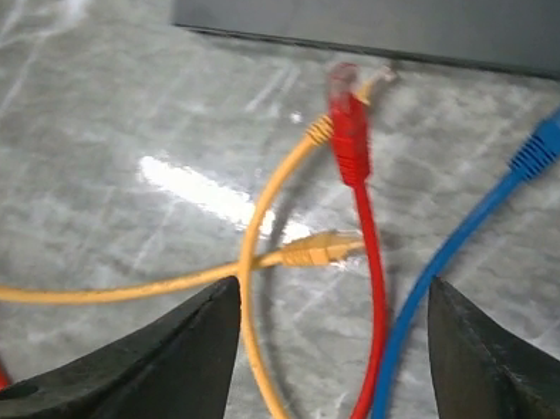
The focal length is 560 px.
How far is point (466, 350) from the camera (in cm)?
9.6
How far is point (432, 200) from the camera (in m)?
0.23
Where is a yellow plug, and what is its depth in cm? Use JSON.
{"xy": [329, 247], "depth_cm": 23.4}
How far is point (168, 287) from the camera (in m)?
0.25
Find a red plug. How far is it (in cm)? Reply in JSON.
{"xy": [347, 111], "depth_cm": 18.1}
